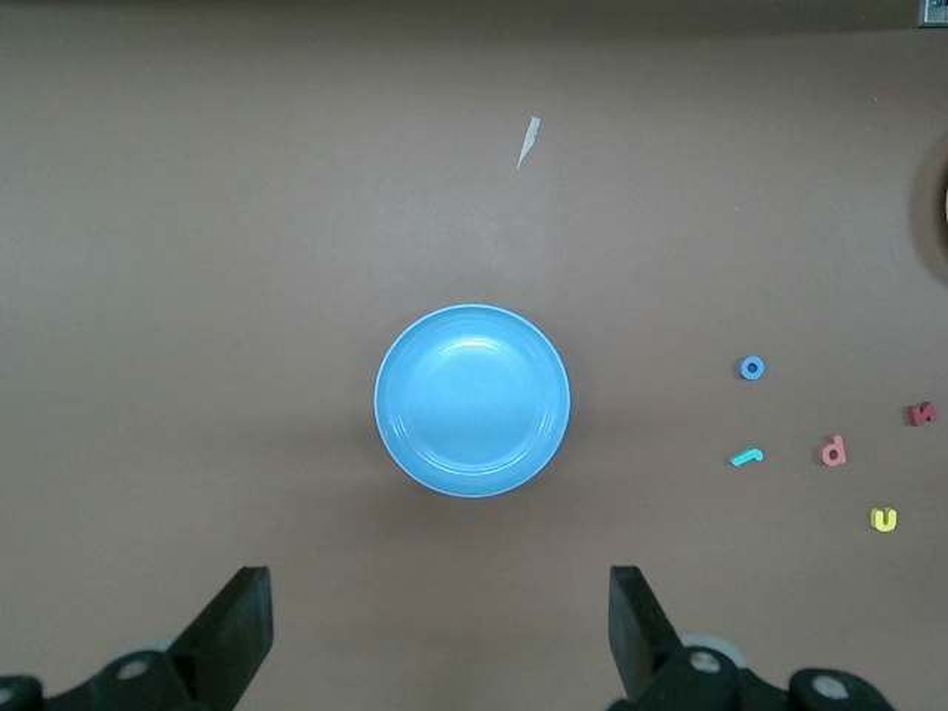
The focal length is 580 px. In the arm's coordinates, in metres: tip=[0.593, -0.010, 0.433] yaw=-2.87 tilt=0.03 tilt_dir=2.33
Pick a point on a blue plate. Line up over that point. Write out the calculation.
Blue plate: pixel (471, 385)
Spot straight below the gripper: (462, 372)
Offset right in the image ≈ 0.010 m
Offset up in the image ≈ -0.014 m
Image right, in the arm's axes = (cos(yaw), sin(yaw)) = (cos(-2.87), sin(-2.87)) = (-0.963, -0.268)
Image up, in the arm's axes = (-sin(yaw), cos(yaw)) = (0.268, -0.963)
Move = offset right * image right + offset up * image up = 0.010 * (-0.963, -0.268) + (-0.014) * (0.268, -0.963) = (-0.013, 0.011) m
Target = tip + move = (0.593, -0.010) + (-0.013, 0.011) = (0.580, 0.001) m
Distance to move = sqrt((-0.013)^2 + 0.011^2) = 0.017 m
Lined up to begin with (within 0.02 m)? 0.017 < 0.02, so yes
